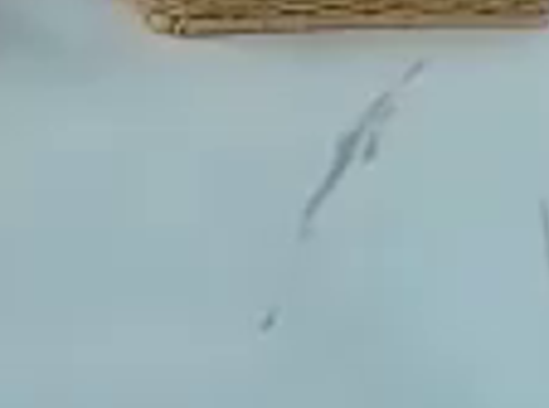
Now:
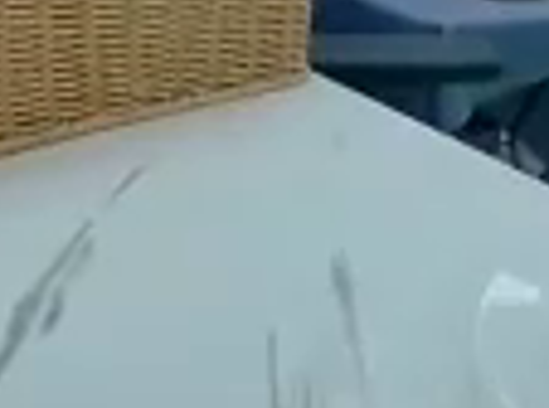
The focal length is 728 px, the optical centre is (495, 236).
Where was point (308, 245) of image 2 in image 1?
out of view
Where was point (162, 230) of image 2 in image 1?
[448, 113]
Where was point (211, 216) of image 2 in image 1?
[487, 110]
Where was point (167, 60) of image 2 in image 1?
out of view
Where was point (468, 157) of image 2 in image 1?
out of view
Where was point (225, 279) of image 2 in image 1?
[505, 157]
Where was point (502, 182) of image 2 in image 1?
out of view
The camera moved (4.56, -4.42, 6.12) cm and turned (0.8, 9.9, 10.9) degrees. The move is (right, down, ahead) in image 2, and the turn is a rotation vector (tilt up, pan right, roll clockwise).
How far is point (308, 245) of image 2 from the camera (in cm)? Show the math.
Match in image 1: out of view, so can't triangulate
Estimated depth: about 31.5 cm
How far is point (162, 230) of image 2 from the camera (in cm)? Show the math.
Match in image 1: (448, 113)
Lens distortion: too large to triangulate
Estimated depth: about 30.0 cm
